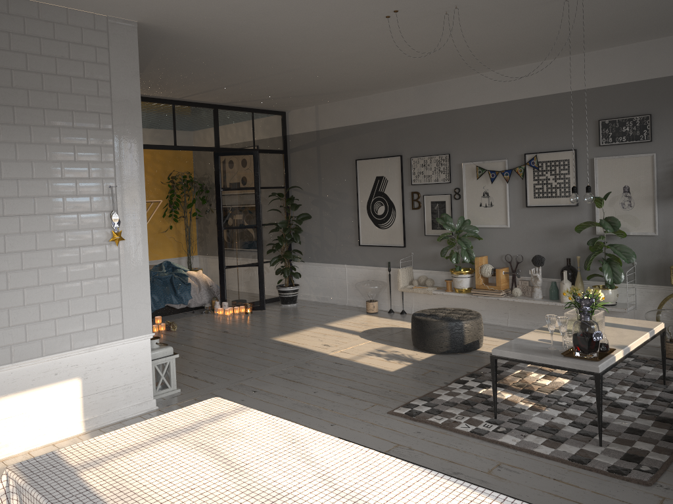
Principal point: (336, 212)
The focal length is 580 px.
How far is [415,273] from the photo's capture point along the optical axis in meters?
7.71

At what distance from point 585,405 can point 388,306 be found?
3.98 meters

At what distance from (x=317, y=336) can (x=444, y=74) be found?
3.42 m

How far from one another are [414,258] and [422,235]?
0.34m

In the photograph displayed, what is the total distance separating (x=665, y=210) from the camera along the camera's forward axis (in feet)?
18.5

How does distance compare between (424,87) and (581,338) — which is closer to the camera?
(581,338)

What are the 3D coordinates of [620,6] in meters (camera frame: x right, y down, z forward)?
(2.24, -1.62, 4.58)

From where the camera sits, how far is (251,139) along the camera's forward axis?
346 inches

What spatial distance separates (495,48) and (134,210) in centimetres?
375

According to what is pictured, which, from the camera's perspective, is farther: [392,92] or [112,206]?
[392,92]

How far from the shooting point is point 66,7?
4.07 metres

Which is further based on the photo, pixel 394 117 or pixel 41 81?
pixel 394 117

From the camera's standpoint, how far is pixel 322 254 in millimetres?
8887

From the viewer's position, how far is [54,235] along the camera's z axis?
3.98 meters

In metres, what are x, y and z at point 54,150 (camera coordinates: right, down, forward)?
(-1.94, -0.42, 3.99)

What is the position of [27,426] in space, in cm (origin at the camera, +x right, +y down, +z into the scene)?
(-205, 143, 387)

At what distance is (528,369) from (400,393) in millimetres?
1228

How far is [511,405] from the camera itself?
4248 mm

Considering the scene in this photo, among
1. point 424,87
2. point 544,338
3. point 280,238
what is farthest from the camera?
point 280,238

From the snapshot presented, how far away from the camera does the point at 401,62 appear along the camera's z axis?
20.3 feet

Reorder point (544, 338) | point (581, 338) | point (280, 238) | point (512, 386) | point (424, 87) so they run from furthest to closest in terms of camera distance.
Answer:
point (280, 238)
point (424, 87)
point (512, 386)
point (544, 338)
point (581, 338)

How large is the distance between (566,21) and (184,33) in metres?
3.20

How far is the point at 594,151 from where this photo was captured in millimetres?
6075
